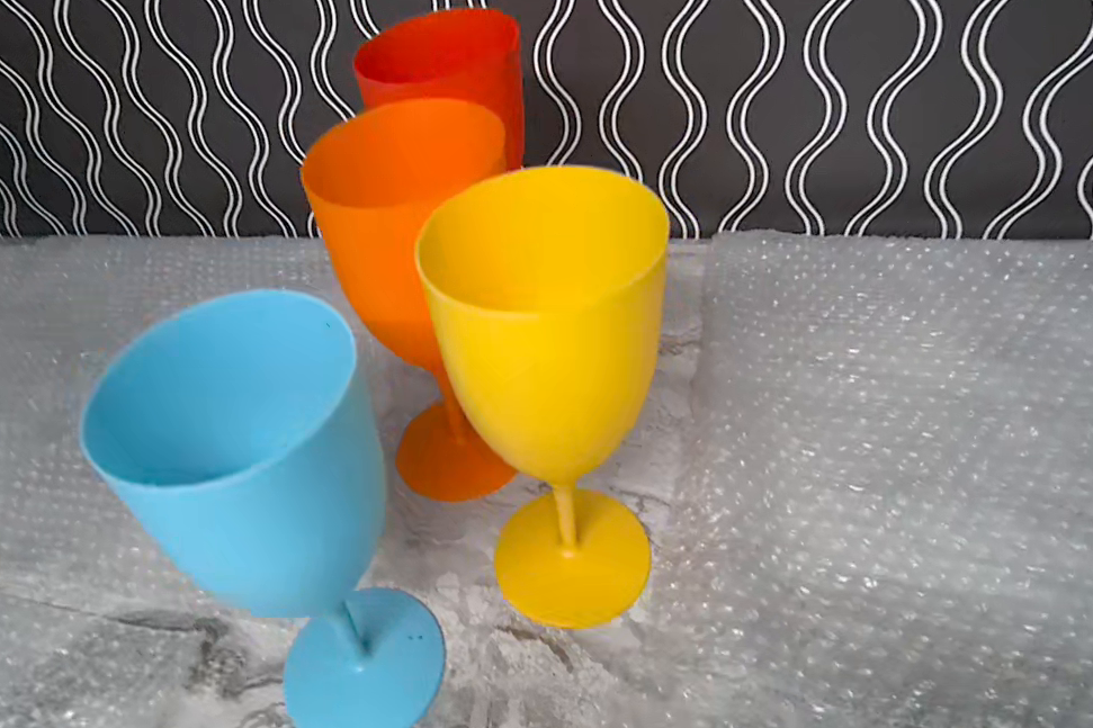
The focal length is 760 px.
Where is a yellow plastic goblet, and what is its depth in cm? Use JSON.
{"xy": [544, 251], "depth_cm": 28.9}
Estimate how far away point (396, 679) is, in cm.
33.8
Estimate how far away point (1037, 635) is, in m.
0.310
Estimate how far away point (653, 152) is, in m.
0.517
